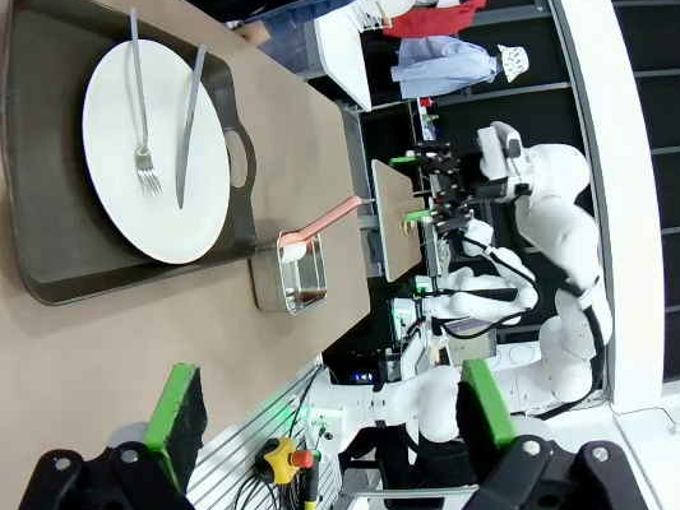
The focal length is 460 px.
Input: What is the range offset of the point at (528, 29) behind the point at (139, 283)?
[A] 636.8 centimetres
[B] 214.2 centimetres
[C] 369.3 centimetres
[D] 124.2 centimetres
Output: [C] 369.3 centimetres
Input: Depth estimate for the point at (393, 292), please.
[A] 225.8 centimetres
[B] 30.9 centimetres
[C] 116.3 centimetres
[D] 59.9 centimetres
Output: [A] 225.8 centimetres
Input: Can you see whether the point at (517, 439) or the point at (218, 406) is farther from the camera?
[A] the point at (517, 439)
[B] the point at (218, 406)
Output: [B] the point at (218, 406)
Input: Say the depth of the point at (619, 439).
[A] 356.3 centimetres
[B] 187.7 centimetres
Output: [A] 356.3 centimetres
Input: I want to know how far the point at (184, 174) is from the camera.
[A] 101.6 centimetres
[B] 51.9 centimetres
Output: [B] 51.9 centimetres
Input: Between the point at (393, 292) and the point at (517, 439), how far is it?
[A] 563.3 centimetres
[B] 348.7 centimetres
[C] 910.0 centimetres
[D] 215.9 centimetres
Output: [D] 215.9 centimetres
